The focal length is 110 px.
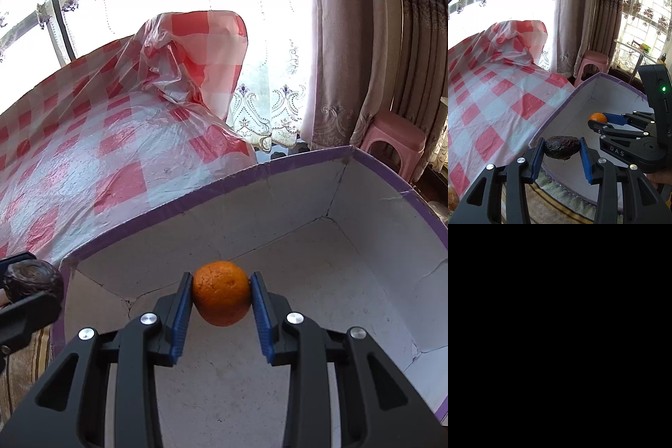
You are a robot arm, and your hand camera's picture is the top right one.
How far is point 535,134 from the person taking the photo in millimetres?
166

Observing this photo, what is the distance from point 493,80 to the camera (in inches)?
10.69

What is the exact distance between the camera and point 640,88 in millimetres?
1397

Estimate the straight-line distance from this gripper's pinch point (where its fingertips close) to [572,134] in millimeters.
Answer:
171

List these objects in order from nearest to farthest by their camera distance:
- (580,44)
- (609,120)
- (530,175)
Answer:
(530,175) < (609,120) < (580,44)

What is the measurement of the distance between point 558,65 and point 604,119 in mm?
1044

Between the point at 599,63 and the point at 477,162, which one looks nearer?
the point at 477,162

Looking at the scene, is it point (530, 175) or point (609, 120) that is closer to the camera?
point (530, 175)

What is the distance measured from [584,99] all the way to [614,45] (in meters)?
1.28

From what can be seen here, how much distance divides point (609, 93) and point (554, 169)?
0.29 metres

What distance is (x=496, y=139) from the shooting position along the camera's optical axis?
0.16m

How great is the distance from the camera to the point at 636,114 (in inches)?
6.22

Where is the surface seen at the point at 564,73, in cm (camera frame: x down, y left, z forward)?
(-43.7, -5.3, 116.2)

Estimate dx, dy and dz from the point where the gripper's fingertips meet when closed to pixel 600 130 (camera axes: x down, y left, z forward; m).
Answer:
(-0.010, -0.060, 0.023)

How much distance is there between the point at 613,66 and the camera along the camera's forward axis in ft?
4.70

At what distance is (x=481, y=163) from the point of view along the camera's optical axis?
13.1 centimetres

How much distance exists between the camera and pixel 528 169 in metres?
0.07

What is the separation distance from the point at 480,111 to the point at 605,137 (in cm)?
25.6

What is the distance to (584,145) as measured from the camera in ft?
0.33

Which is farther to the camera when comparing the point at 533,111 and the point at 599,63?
the point at 599,63

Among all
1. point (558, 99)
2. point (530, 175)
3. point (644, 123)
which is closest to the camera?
point (530, 175)

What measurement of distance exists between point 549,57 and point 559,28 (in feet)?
1.16

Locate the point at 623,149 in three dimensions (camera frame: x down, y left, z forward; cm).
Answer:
(3.8, -6.3, 8.8)

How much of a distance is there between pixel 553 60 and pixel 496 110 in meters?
1.03

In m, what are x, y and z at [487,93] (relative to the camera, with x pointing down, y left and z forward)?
(-0.049, 0.195, 0.234)

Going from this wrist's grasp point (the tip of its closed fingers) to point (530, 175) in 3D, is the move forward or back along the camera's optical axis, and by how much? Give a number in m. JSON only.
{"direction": "back", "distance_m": 0.066}

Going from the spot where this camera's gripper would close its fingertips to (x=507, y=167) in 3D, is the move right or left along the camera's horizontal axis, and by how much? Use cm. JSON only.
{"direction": "left", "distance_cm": 4.5}
